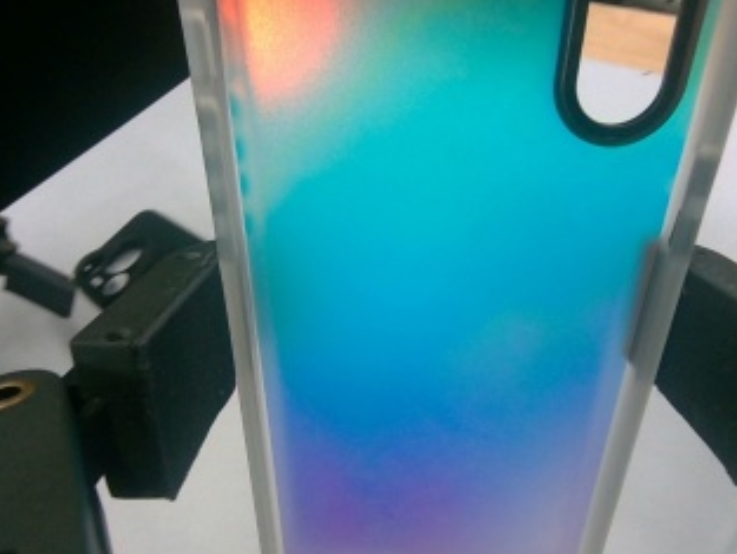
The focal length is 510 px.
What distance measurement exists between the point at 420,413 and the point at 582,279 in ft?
0.108

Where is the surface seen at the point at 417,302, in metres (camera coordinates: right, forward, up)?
(0.007, 0.074, -0.004)

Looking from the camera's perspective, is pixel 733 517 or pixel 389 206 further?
pixel 733 517

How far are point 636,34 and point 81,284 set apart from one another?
0.470 m

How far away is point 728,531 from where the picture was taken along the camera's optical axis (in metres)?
0.182

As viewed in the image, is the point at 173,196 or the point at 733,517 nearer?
the point at 733,517

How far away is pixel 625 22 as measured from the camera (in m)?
0.417

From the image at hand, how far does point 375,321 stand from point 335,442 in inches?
0.96

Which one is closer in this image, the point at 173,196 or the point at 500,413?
the point at 500,413

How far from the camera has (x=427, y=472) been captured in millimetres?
88

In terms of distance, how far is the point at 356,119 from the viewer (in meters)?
0.063

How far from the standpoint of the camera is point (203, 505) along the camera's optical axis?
256 millimetres

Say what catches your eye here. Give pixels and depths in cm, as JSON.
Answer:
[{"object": "iridescent phone case", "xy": [432, 291], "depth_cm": 7.3}, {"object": "black case", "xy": [118, 260], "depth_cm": 38.6}]

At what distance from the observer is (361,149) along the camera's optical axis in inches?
2.54

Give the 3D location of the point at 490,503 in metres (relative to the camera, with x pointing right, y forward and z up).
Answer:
(0.022, 0.091, -0.041)

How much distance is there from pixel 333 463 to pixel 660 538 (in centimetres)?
16.8

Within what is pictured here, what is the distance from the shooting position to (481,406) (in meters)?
0.081

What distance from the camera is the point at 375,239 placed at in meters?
0.070
